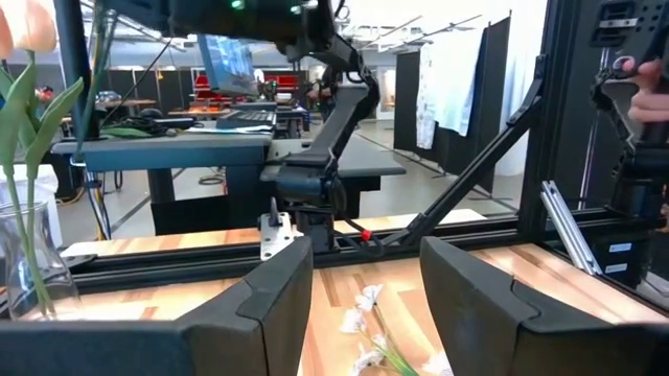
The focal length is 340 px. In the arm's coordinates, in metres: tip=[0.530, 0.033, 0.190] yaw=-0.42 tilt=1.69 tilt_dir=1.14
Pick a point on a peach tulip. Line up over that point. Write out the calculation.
Peach tulip: at (38, 41)
Spot straight below the gripper: below the picture
Offset right in the picture ≈ -0.254 m
Offset up in the picture ≈ 0.194 m
Picture right, in the arm's axes = (cos(yaw), sin(yaw)) = (cos(-0.42), sin(-0.42)) = (0.913, -0.408)
Picture up, in the arm's axes = (-sin(yaw), cos(yaw)) = (0.408, 0.913)
Move = offset right × picture right + offset up × picture up = -0.254 × (0.913, -0.408) + 0.194 × (0.408, 0.913) = (-0.153, 0.281) m
Goal = tip + move = (0.530, 0.033) + (-0.153, 0.281) = (0.377, 0.314) m
Distance to move = √((-0.153)² + 0.281²) = 0.320 m
Lined up before moving (within 0.02 m)? 0.320 ≥ 0.02, so no
